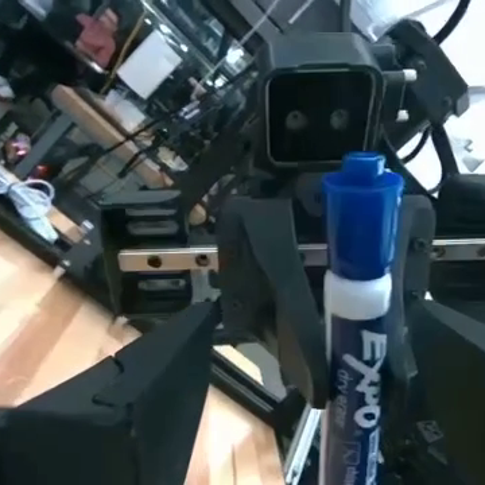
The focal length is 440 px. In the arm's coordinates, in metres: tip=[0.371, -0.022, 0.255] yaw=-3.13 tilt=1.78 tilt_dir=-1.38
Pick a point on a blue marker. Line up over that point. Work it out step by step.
Blue marker: at (361, 187)
Spot straight below the gripper: (316, 322)
Gap right in the image ~ -0.014 m, ignoring height (the point only appears right of the landing spot because of the viewpoint)
Gap up in the image ~ -0.004 m
Image right, in the arm's axes = (cos(yaw), sin(yaw)) = (cos(-3.13), sin(-3.13)) = (-1.000, -0.012)
Image up, in the arm's axes = (-sin(yaw), cos(yaw)) = (0.012, -1.000)
Move = gap right * image right + gap up * image up = -0.014 * (-1.000, -0.012) + (-0.004) * (0.012, -1.000) = (0.014, 0.004) m
New position = tip + move = (0.371, -0.022) + (0.014, 0.004) = (0.385, -0.018) m
Length of the move = sqrt(0.014**2 + 0.004**2) = 0.015 m
Already lined up (within 0.02 m)? 0.015 < 0.02, so yes
